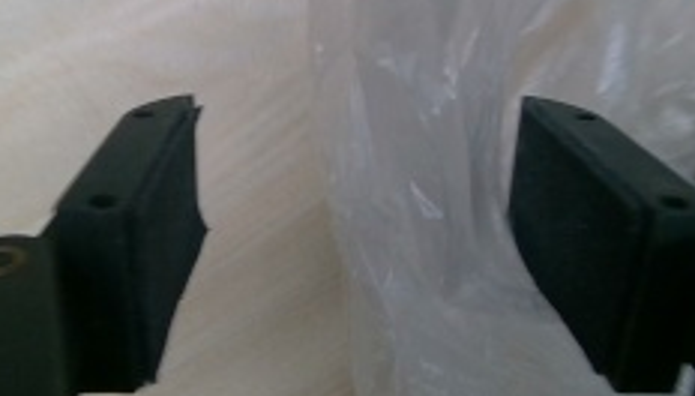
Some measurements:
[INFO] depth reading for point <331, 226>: 151 millimeters
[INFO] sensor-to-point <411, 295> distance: 146 millimeters
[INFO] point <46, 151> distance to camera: 151 millimeters
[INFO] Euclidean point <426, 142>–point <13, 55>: 101 millimeters
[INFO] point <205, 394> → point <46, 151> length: 68 millimeters
